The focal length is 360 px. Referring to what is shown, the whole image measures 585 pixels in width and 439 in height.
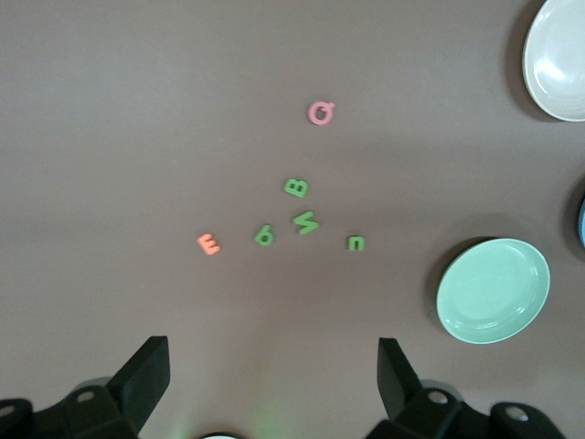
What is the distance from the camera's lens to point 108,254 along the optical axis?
554mm

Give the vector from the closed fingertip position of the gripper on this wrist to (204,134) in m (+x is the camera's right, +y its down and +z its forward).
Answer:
(-0.122, -0.191, 0.349)

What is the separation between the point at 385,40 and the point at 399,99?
0.083 m

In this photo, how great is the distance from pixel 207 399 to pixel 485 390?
1.767ft

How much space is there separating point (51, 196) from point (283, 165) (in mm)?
347

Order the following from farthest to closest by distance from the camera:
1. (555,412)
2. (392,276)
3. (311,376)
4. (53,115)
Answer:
(555,412) → (311,376) → (392,276) → (53,115)

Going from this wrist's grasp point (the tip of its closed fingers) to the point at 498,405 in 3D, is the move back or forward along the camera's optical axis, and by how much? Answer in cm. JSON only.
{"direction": "back", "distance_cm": 6.4}

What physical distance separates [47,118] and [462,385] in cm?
83.7

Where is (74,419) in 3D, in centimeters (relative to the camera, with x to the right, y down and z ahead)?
(-5.9, 5.3, 9.4)

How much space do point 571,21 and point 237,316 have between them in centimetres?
66.9

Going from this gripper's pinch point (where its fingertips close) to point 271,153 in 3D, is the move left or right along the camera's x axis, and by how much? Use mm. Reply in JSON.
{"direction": "left", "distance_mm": 26}

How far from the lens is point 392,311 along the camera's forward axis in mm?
624

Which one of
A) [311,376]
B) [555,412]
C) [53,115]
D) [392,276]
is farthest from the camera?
[555,412]

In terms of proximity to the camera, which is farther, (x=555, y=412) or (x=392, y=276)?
(x=555, y=412)

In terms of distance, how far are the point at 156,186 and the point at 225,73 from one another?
0.629ft

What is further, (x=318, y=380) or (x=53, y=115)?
(x=318, y=380)

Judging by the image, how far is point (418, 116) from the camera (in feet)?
1.736

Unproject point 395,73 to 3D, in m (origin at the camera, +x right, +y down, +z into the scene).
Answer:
(0.144, -0.216, 0.509)

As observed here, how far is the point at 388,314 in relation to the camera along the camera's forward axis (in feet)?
2.050

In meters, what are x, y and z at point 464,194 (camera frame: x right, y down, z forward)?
(0.274, -0.047, 0.571)

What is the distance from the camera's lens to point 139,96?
49.1 centimetres

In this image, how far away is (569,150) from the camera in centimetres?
56.3

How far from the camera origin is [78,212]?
530mm

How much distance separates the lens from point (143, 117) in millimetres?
499

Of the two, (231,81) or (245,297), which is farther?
(245,297)

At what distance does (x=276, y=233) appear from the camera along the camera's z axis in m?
0.565

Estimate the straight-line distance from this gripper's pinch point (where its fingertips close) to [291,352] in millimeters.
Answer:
497
